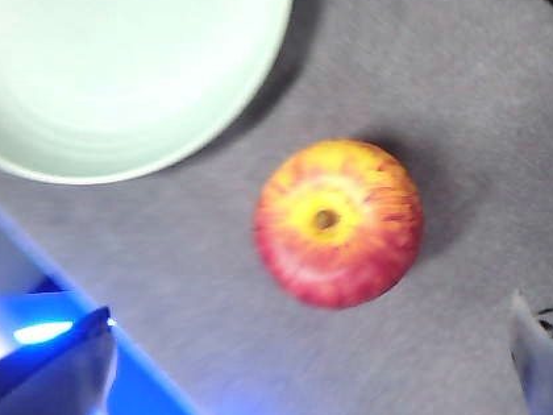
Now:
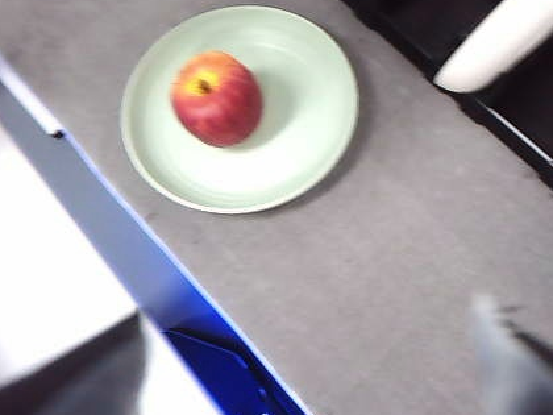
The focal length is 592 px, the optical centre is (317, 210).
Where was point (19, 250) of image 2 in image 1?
out of view
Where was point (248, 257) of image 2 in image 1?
[142, 241]
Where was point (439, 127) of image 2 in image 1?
out of view
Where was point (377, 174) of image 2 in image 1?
[338, 85]
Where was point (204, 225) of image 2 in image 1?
[69, 193]
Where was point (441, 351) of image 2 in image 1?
[449, 378]
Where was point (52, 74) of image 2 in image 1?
out of view
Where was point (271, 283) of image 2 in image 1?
[181, 282]
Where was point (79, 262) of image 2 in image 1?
out of view
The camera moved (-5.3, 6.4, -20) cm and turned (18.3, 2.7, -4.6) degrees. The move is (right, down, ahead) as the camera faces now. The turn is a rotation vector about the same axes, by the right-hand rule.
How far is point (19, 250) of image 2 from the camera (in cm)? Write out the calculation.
Match in image 1: out of view, so can't triangulate
Depth ≈ 49.6 cm
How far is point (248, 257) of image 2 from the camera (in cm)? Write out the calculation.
Match in image 1: (142, 241)
Lens distortion: small
Without the rotation = (142, 241) rotated by (-18.3, -2.7, 4.6) degrees = (88, 426)
Shift in y = 426 − 257 = 169 px
Pixels from centre = 426 − 210 = 216 px
Depth = (focal length × move down − pixels from centre × move ahead) / shift = (592 × 6.4 − 216 × (-20)) / 169 = (3788.8 − (-4320)) / 169 = 8108.8 / 169 = 48.0 cm
